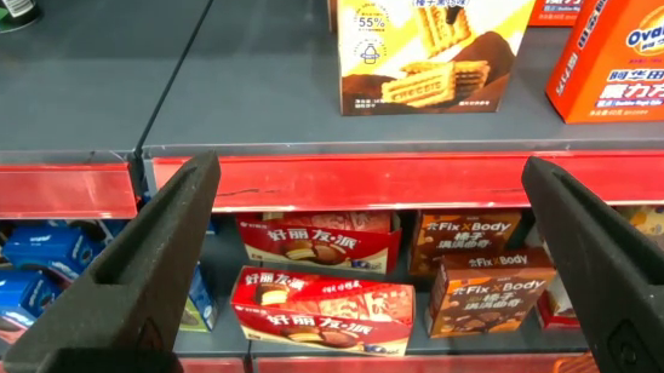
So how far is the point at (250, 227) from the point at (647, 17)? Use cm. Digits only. 46.2
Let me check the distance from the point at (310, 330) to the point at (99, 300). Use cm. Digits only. 48.7
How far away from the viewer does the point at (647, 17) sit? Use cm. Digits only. 23.1
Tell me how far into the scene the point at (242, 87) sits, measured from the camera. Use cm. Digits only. 33.0
